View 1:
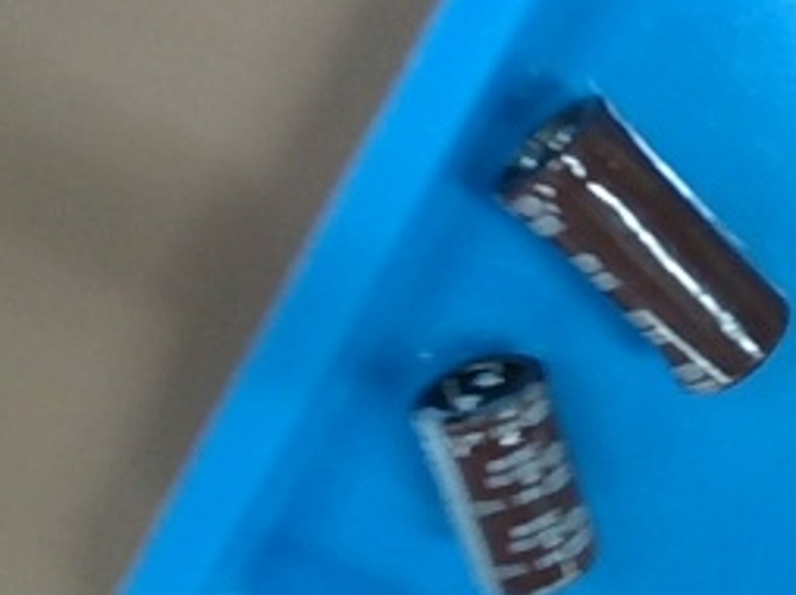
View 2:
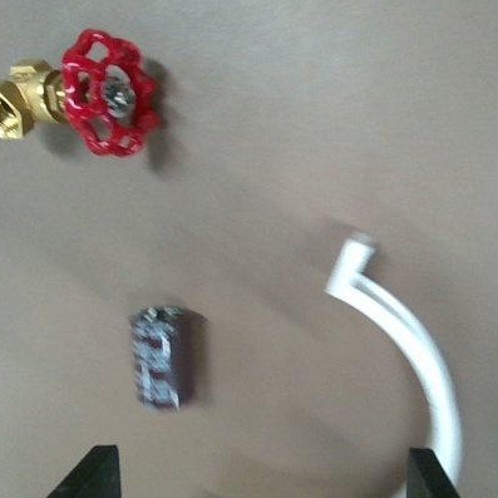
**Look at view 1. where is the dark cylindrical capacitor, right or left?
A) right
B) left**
A) right

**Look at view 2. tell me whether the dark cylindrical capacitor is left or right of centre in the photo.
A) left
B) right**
A) left

